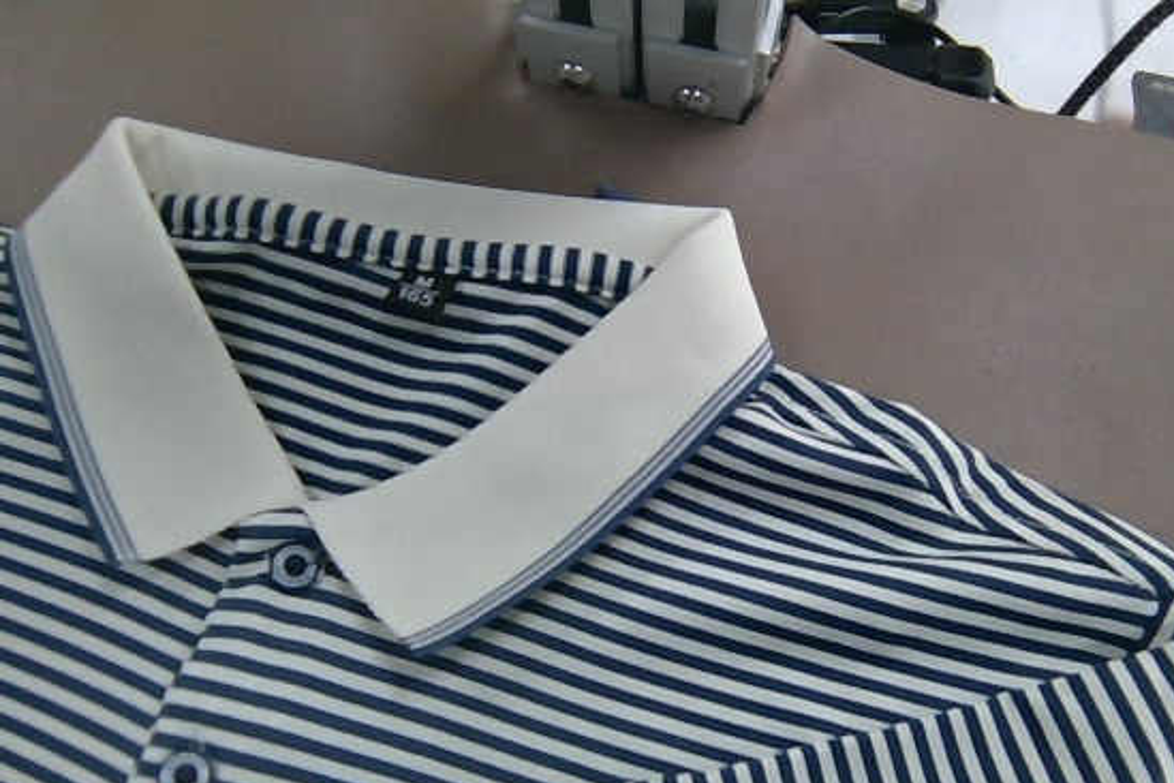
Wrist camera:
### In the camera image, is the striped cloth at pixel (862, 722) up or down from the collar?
down

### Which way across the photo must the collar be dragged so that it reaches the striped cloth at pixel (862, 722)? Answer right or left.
right

